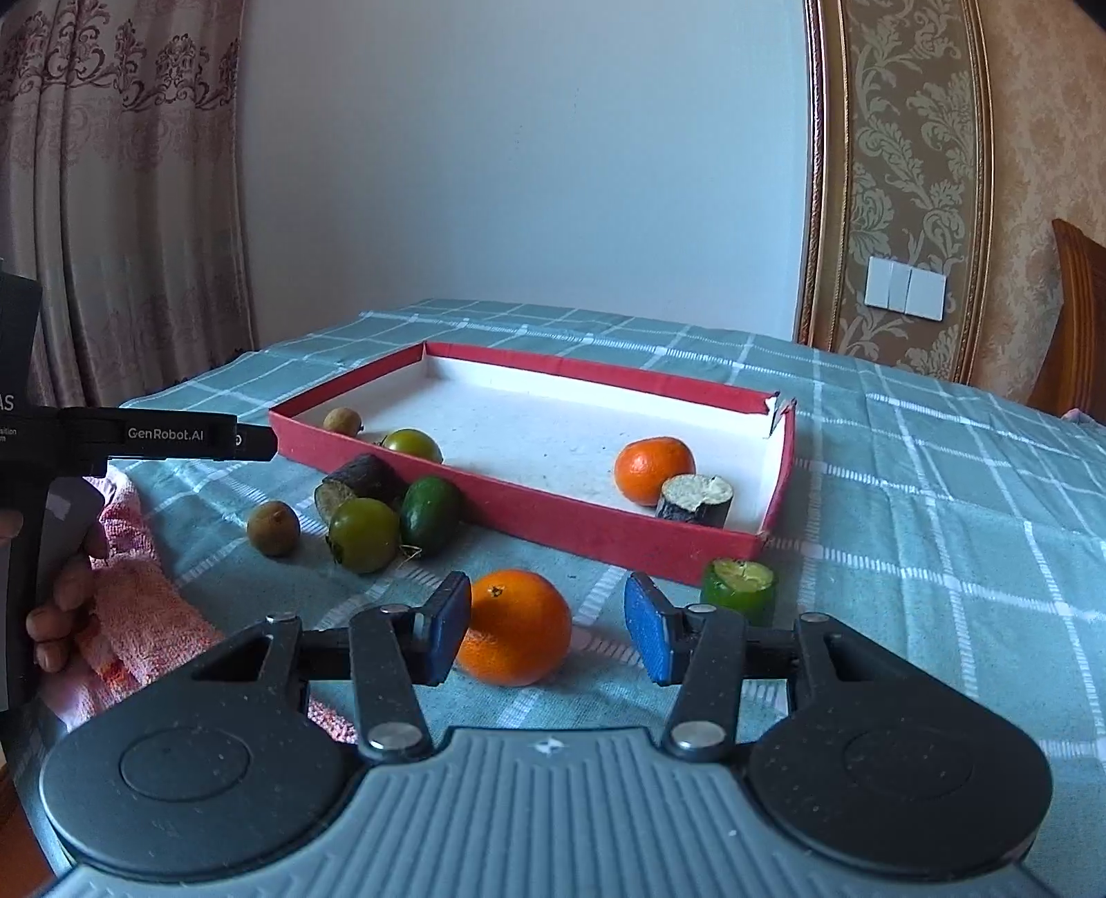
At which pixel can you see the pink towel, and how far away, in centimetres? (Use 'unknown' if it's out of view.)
(139, 622), 16.4 centimetres

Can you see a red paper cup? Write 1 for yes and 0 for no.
0

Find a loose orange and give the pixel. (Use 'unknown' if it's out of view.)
(516, 626)

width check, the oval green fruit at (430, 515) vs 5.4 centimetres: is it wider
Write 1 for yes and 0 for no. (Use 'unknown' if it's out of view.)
0

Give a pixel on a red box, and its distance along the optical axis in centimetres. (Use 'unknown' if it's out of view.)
(595, 529), 23.5 centimetres

